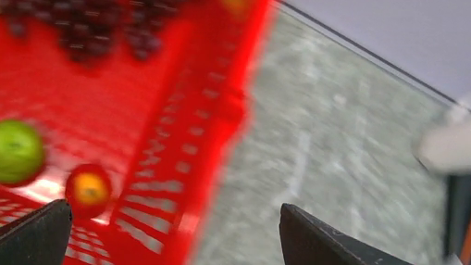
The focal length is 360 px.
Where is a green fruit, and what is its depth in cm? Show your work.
Location: (10, 146)
Opposite edges: (3, 120), (19, 182)
Apparent span = √((19 - 3)² + (182 - 120)²) = 64 px
True span ≈ 6.6 cm
Depth = focal length · true span / apparent span = 360 · 6.6 / 64 = 37.1 cm
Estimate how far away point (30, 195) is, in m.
0.42
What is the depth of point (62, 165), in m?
0.43
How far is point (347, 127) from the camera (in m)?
0.57
